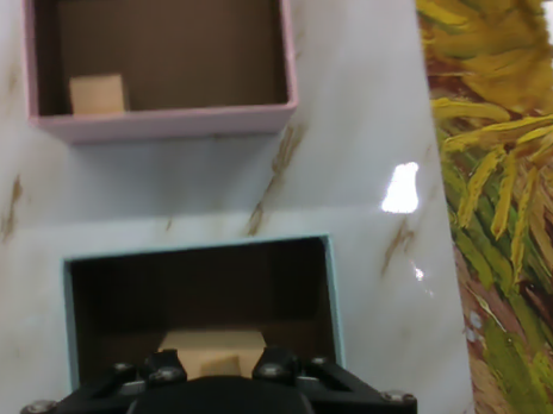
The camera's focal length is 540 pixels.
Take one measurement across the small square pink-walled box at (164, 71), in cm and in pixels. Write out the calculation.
Actual span ≈ 14.5 cm
Edges: (25, 71), (294, 71)
Span in pixels = 294 - 25 = 269 px
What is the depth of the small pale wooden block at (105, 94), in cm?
31.6
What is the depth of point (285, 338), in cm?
34.8
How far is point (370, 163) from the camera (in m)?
0.36
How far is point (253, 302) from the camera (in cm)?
34.9
